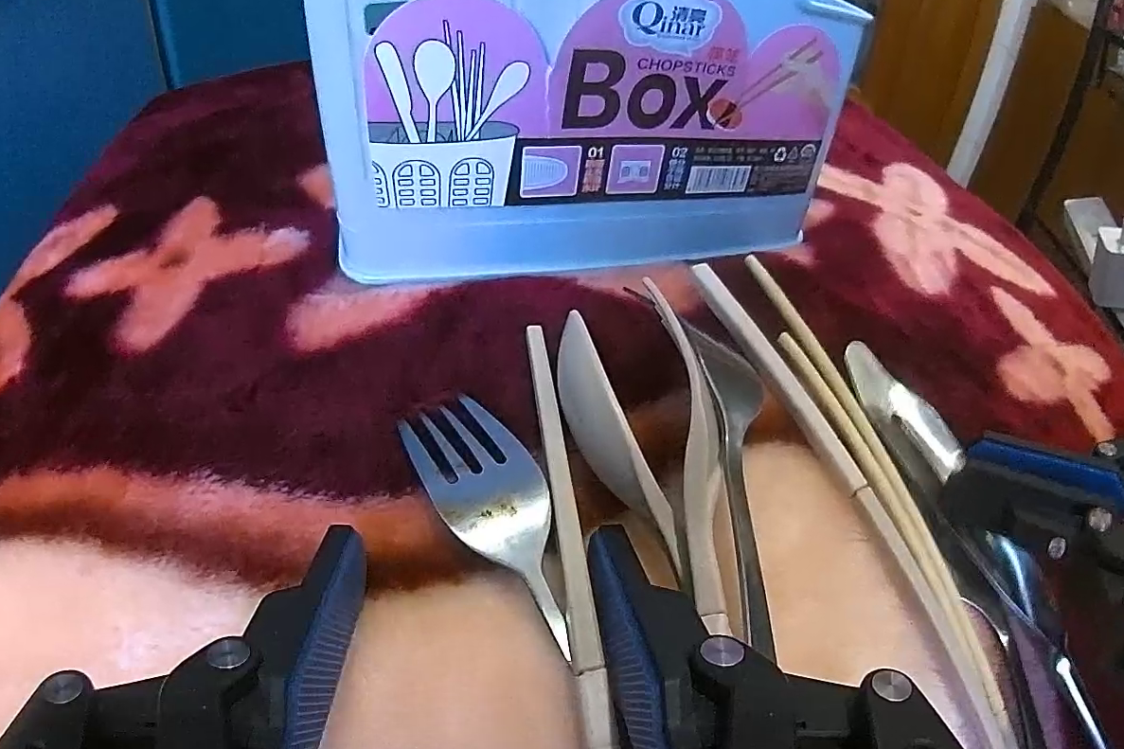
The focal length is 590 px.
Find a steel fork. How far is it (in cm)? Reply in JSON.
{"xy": [483, 489], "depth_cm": 12.3}
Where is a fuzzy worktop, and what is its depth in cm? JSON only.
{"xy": [114, 347], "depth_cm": 16.7}
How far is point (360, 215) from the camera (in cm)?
18.0
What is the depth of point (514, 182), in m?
0.172
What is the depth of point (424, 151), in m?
0.162
